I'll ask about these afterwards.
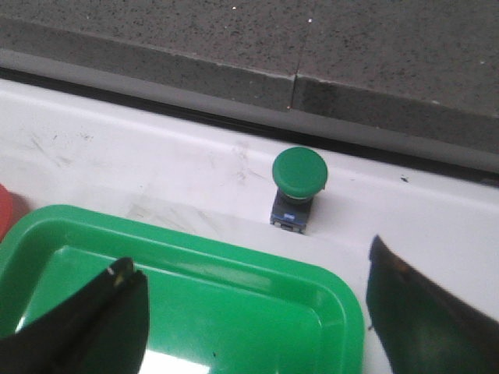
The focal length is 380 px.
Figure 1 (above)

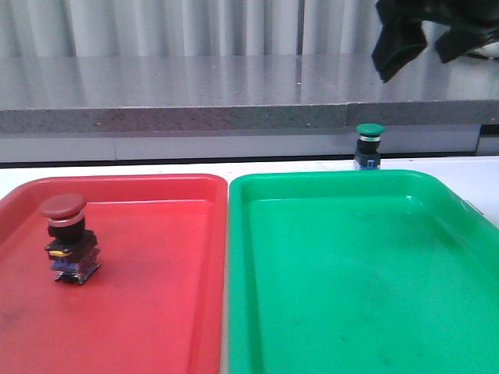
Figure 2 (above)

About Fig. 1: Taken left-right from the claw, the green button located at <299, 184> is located 3 cm right.
